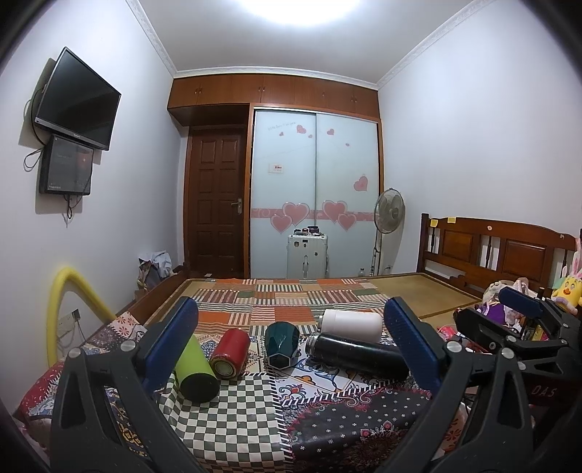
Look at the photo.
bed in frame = yep
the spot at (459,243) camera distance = 126cm
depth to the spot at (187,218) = 279cm
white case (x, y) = (307,255)
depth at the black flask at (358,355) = 34cm
